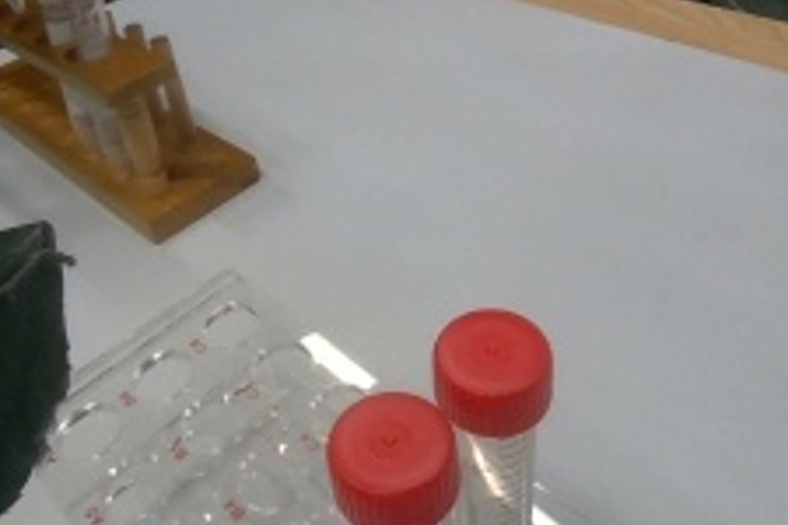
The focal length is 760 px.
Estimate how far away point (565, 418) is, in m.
0.27
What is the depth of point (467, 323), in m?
0.14
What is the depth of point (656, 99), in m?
0.41
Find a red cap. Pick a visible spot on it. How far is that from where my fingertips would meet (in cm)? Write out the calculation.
Where the fingertips would meet: at (416, 253), depth: about 11.2 cm
Red cap: at (390, 446), depth: about 12.0 cm
Forward = object depth - fingertip depth = 12.0 - 11.2 = 0.8 cm
Right of the fingertips: about -0.3 cm
Down from the fingertips: about 3.1 cm
Straight-line distance = sqrt(forward^2 + right^2 + down^2) = sqrt(0.8^2 + (-0.3)^2 + 3.1^2) = 3.2 cm
